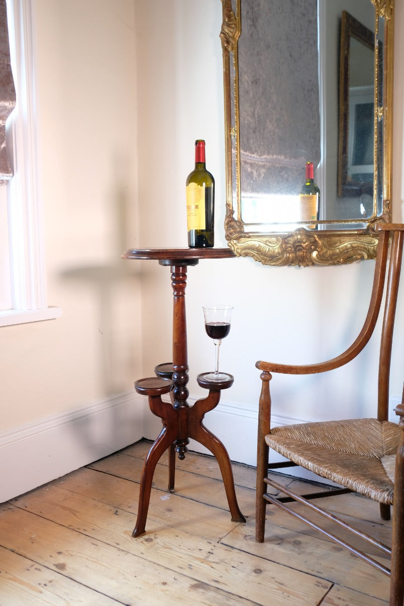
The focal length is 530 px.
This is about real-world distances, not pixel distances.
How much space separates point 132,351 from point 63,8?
1506 millimetres

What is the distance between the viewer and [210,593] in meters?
1.46

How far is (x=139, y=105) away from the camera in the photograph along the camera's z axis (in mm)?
2529

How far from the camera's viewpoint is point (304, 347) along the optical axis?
7.10 feet

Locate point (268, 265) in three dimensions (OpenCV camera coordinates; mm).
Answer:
(273, -155, 2195)

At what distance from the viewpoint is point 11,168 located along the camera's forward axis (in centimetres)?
197

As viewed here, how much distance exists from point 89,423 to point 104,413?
0.10m

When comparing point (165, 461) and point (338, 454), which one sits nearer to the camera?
point (338, 454)

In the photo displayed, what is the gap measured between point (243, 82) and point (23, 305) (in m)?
1.24

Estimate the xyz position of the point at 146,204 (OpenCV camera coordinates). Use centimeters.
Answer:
(-27, -47, 255)

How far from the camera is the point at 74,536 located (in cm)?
175

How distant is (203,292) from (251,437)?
670mm

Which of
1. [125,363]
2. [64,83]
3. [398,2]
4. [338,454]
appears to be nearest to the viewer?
[338,454]

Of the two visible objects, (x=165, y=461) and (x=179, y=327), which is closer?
(x=179, y=327)

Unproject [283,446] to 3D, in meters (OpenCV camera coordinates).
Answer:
(0.23, 0.41, 1.52)

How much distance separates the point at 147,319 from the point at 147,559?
3.99 ft

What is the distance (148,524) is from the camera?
182 centimetres

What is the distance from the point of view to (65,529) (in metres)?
1.79

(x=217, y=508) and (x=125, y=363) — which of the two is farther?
(x=125, y=363)

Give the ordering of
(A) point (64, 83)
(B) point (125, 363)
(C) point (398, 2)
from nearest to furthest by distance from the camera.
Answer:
(C) point (398, 2) → (A) point (64, 83) → (B) point (125, 363)

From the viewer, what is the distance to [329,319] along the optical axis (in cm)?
210

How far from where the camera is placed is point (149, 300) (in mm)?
2594

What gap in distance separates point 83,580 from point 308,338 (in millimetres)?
1188
